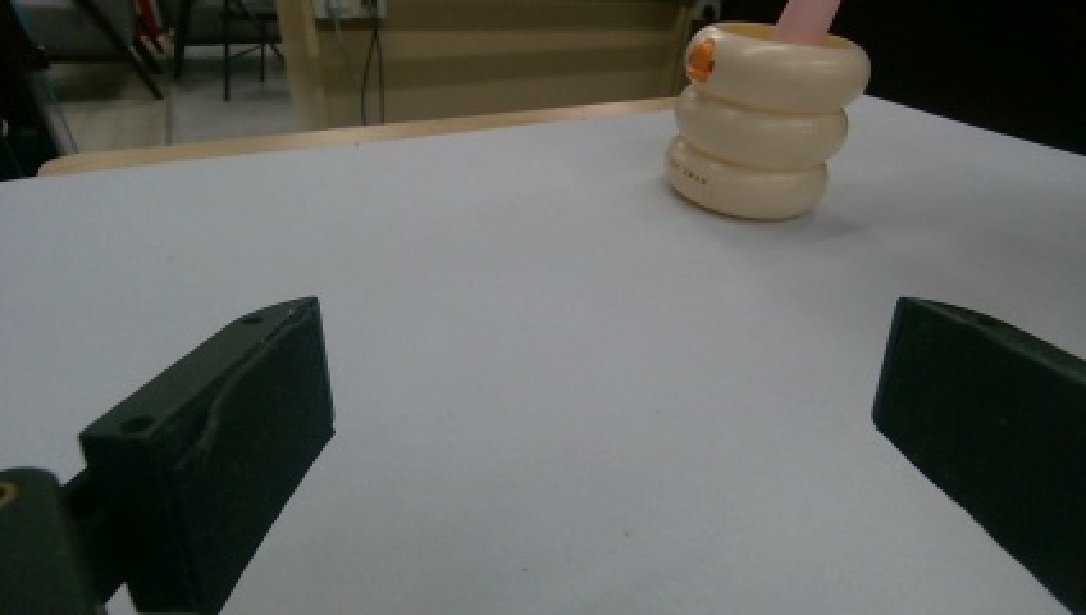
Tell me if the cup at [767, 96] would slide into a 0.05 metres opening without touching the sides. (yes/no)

No

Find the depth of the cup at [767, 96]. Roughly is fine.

0.29 metres

